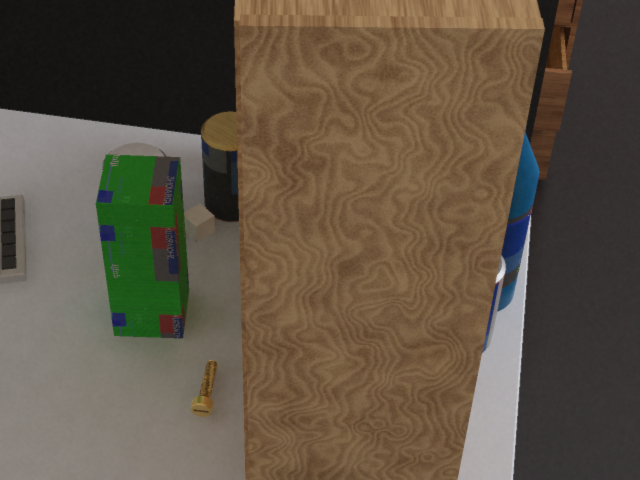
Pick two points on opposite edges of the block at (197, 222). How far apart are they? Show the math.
Actual size ~ 3.6 cm
Edges: (190, 209), (206, 236)
Size in the image = sqrt((206 - 190)**2 + (236 - 209)**2) = 31 px
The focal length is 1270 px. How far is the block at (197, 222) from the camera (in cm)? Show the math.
Depth = focal length * actual size / size in the image = 1270 * 3.6 / 31 = 147.5 cm
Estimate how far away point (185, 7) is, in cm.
181.9
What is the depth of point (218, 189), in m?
1.464
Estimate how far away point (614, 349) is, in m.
2.390
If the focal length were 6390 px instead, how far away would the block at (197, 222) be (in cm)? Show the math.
Depth = focal length * actual size / size in the image = 6390 * 3.6 / 31 = 742.1 cm
